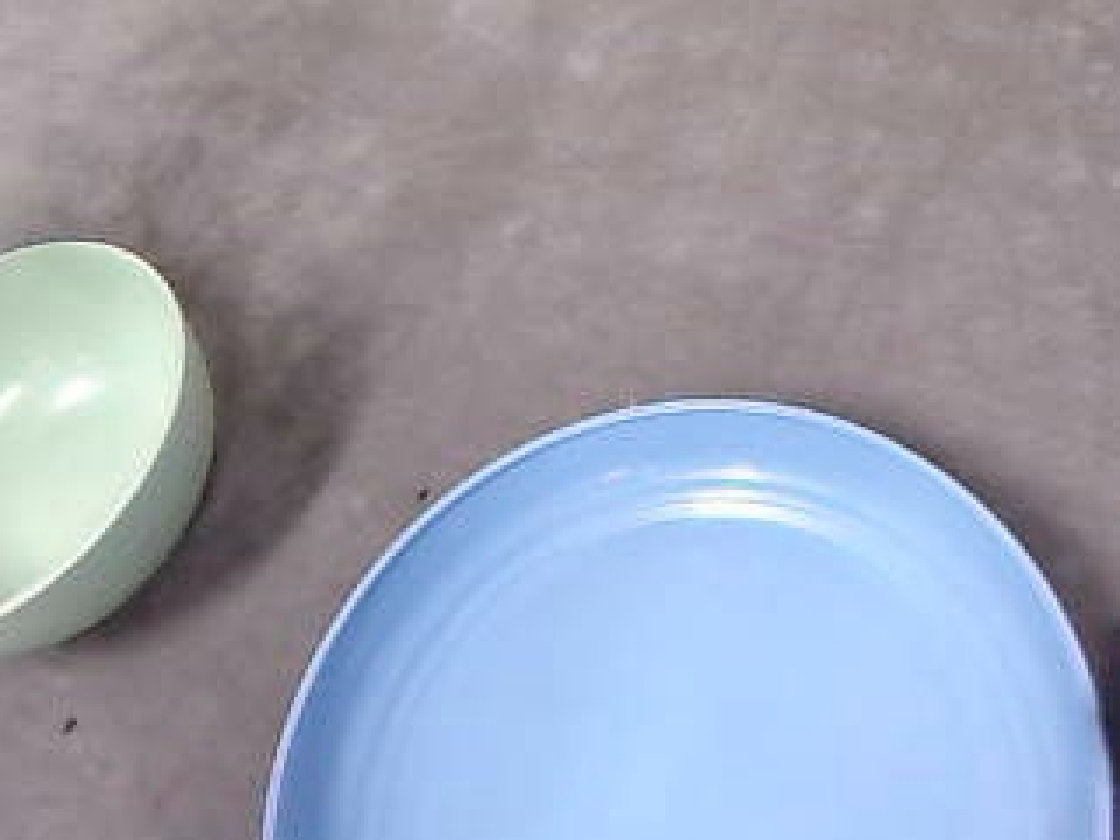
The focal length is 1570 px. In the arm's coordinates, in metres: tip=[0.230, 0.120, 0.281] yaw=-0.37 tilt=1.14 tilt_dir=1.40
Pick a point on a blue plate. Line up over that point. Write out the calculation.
Blue plate: at (687, 775)
Spot straight below the gripper: below the image
Offset right in the image: about -0.062 m
Offset up in the image: about 0.108 m
Image right, in the arm's axes = (cos(yaw), sin(yaw)) = (cos(-0.37), sin(-0.37)) = (0.932, -0.362)
Image up, in the arm's axes = (-sin(yaw), cos(yaw)) = (0.362, 0.932)
Move = offset right * image right + offset up * image up = -0.062 * (0.932, -0.362) + 0.108 * (0.362, 0.932) = (-0.019, 0.123) m
New position = tip + move = (0.230, 0.120) + (-0.019, 0.123) = (0.211, 0.243) m
Distance to move = sqrt((-0.019)^2 + 0.123^2) = 0.124 m
Lined up before the move (within 0.02 m)? 0.124 >= 0.02, so no
